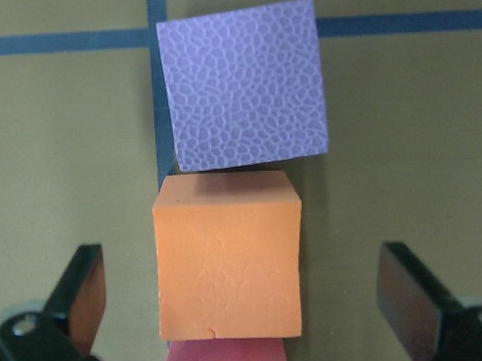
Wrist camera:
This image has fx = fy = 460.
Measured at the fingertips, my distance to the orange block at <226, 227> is 1.1 in.
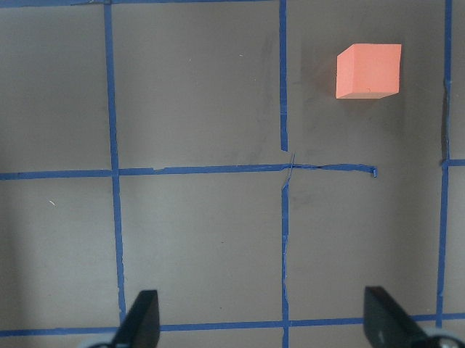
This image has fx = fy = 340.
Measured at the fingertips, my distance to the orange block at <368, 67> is 14.1 in.
